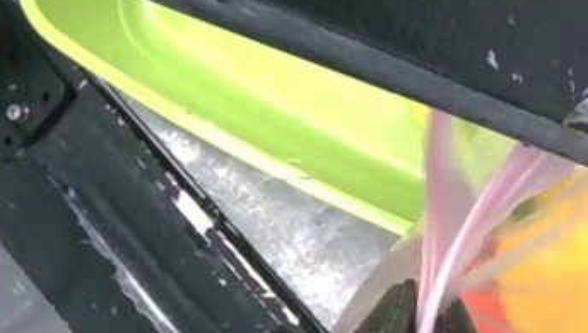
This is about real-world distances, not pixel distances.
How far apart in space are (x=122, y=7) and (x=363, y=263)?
225mm

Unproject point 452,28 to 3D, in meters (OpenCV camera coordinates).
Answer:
(0.020, -0.018, 0.094)

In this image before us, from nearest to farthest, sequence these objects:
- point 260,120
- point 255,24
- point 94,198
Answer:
point 255,24, point 260,120, point 94,198

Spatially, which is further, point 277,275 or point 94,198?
point 94,198

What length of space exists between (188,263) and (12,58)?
188 mm

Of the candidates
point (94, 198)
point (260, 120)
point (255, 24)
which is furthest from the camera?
point (94, 198)

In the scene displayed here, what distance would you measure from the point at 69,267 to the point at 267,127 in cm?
16.9

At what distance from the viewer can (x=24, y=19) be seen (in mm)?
544

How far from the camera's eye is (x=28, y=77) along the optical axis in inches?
21.14

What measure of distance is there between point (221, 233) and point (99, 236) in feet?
0.277

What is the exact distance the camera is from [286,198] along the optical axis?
1.508 ft

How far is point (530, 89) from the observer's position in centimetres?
9.8

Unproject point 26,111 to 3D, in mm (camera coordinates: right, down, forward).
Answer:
(-170, -35, 533)

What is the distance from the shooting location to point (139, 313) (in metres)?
0.488

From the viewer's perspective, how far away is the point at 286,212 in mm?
459

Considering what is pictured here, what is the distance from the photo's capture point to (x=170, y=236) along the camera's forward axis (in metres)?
0.488

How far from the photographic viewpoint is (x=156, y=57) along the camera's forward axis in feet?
1.609

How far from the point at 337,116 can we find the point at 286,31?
36.1 cm

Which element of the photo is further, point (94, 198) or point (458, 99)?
point (94, 198)

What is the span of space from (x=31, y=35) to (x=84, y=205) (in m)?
0.121

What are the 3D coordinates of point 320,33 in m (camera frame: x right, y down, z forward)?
(0.003, -0.015, 0.088)

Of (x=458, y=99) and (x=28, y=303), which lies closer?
(x=458, y=99)

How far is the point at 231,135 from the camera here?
388mm
